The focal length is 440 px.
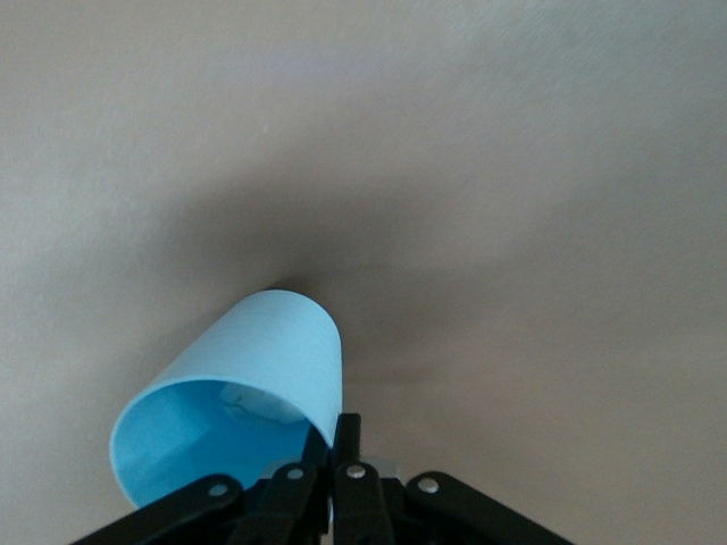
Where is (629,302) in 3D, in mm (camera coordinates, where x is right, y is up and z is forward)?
(120, -13, 199)

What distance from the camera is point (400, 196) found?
0.190 meters

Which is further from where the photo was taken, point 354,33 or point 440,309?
point 440,309

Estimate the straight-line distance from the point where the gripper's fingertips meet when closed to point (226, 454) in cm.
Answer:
5.4

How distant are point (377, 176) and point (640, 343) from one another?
0.145 m

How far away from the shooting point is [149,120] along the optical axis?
0.184 metres

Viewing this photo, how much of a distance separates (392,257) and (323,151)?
2.16 inches

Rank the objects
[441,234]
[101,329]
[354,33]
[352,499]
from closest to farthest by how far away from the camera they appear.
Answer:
[352,499] < [354,33] < [441,234] < [101,329]

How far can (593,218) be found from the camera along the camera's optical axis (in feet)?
0.614

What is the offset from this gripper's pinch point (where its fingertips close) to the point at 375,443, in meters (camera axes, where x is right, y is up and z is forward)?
(0.016, -0.030, 0.069)

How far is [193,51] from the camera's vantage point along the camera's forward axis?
17.4 centimetres

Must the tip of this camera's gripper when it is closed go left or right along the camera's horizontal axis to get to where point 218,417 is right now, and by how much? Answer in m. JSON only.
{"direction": "left", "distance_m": 0.056}

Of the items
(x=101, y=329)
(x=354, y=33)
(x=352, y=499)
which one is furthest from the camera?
(x=101, y=329)

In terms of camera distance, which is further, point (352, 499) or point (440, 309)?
point (440, 309)

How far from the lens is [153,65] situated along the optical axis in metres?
0.177

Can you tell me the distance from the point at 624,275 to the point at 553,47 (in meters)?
0.101

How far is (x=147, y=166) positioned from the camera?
191mm

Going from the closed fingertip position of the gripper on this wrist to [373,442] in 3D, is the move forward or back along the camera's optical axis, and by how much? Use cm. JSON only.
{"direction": "forward", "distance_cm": 6.9}

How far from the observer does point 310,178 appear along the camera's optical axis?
0.188 metres

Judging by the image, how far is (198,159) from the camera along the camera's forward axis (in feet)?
0.617

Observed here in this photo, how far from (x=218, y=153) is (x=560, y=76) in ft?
0.466

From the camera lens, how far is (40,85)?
0.182m

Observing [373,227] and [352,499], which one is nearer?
[352,499]

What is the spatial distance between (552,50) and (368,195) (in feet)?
0.297

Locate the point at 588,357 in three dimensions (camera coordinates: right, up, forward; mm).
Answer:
(107, -40, 209)

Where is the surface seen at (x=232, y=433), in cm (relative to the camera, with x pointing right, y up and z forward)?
(-6.0, -7.1, 19.5)
